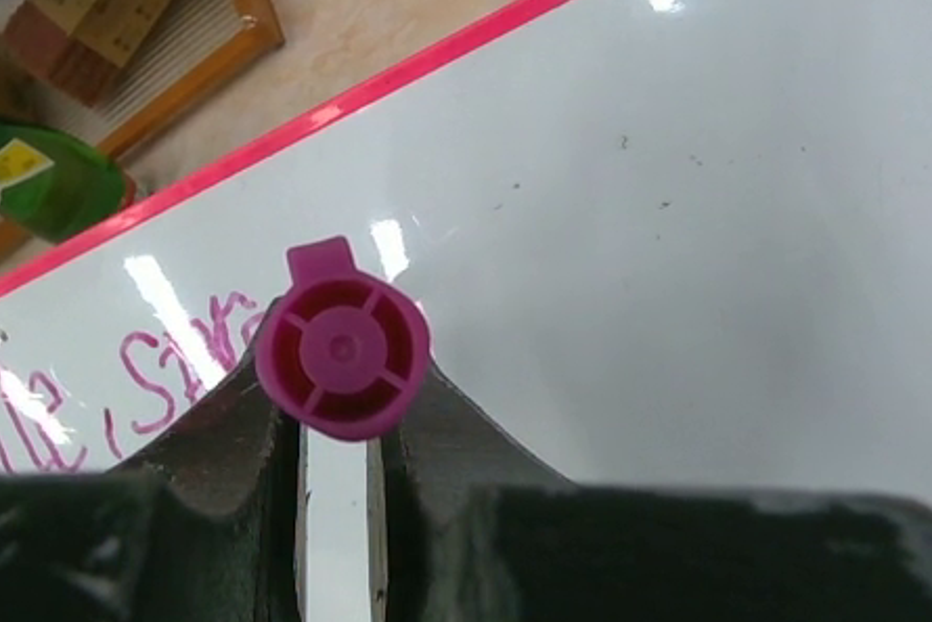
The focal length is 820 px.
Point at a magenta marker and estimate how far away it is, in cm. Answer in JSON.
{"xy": [342, 344], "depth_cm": 8.3}
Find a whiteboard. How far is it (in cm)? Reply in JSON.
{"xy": [700, 206], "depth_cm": 18.4}
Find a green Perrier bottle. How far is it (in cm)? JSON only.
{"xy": [55, 185], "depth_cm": 50.4}
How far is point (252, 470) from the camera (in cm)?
7.6
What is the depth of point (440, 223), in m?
0.205
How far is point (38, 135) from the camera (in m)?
0.500
